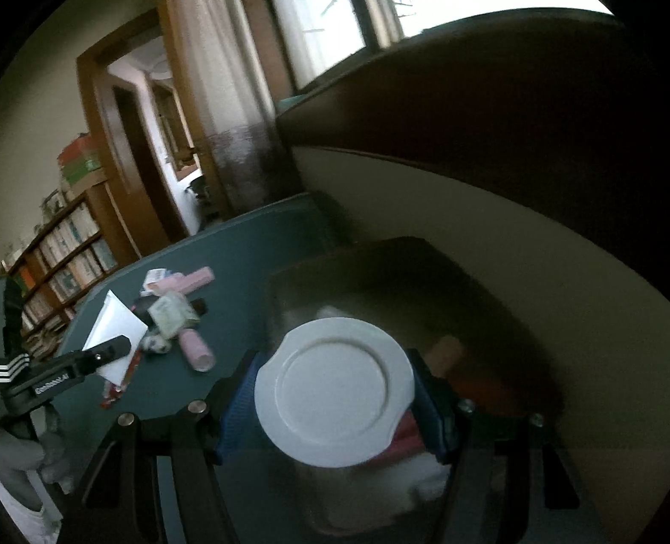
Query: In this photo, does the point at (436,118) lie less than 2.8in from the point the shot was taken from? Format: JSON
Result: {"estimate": false}
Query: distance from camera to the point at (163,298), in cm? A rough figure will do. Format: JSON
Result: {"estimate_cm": 29}
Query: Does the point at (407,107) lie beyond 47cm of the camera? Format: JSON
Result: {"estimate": false}
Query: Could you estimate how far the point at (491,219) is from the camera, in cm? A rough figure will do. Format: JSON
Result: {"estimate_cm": 17}
